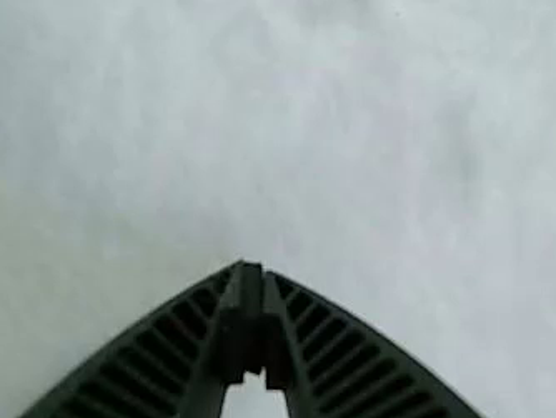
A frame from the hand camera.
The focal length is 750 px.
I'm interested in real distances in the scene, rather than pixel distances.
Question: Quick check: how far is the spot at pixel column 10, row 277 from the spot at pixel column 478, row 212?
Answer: 9.6 cm

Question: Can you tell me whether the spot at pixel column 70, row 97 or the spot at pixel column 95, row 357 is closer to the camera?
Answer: the spot at pixel column 95, row 357

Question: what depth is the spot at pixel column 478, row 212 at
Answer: 14.7 cm

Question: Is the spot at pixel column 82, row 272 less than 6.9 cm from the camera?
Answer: no

